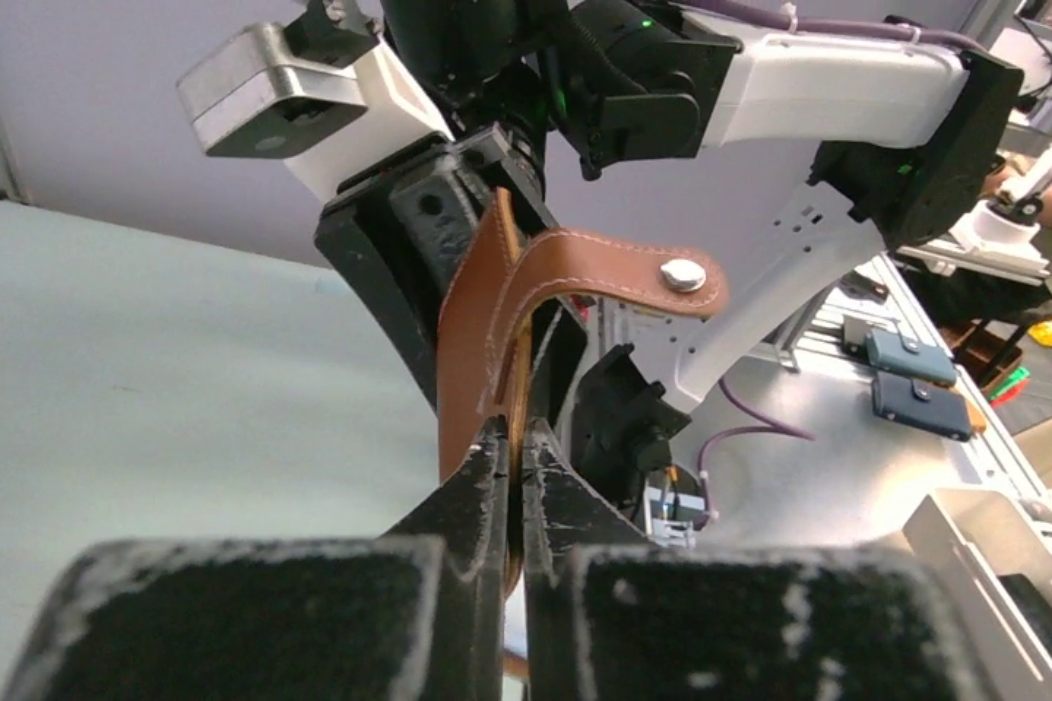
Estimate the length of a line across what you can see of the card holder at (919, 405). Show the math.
Physical span: about 11.6 cm
Edges: (872, 391), (969, 419)
Span in pixels = sqrt((969 - 872)^2 + (419 - 391)^2) = 101 px
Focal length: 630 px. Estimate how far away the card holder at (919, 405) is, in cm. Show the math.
Distance = focal length * physical span / span in pixels = 630 * 11.6 / 101 = 72.4 cm
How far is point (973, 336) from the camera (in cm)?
173.2
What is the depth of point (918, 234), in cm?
42.1
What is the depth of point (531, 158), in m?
0.266
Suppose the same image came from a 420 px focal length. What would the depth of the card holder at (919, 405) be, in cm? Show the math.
Distance = focal length * physical span / span in pixels = 420 * 11.6 / 101 = 48.2 cm
